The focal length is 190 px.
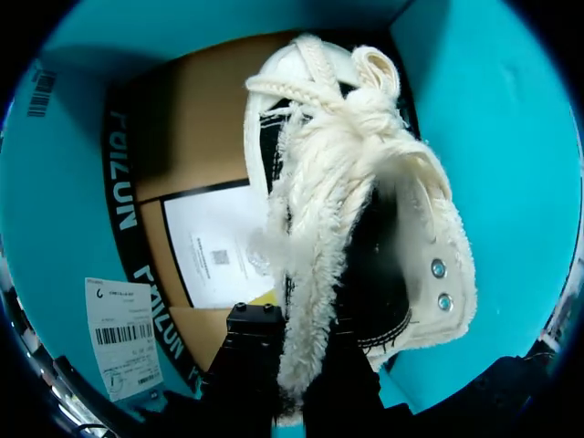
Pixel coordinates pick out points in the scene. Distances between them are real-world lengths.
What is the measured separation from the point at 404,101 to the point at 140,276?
27.0 centimetres

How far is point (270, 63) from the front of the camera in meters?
0.087

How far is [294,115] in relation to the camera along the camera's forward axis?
0.278 ft

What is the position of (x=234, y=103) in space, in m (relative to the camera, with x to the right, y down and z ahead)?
(-0.046, -0.091, 0.133)

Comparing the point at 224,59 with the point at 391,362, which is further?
the point at 391,362

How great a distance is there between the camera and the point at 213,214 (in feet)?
0.498

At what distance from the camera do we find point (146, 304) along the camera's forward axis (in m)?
0.132

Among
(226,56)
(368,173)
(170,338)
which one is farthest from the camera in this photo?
(170,338)

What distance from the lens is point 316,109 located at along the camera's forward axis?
0.080 meters

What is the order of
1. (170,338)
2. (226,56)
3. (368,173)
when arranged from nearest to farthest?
(368,173)
(226,56)
(170,338)

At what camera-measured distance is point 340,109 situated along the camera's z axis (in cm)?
7.5

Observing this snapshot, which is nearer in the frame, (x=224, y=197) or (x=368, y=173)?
(x=368, y=173)

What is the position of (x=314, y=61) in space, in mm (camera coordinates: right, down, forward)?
(12, -82, 78)

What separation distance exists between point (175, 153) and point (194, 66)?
0.088 metres

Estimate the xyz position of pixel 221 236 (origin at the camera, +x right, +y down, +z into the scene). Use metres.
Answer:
(-0.060, 0.017, 0.156)

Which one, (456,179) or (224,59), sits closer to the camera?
(456,179)

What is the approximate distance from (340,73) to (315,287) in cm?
10.4

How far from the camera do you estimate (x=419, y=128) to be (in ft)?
0.356

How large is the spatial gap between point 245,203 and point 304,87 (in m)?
0.099

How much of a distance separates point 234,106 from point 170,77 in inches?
3.40

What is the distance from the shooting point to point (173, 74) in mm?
122

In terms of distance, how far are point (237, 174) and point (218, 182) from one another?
0.056 ft

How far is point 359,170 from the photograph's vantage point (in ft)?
0.236
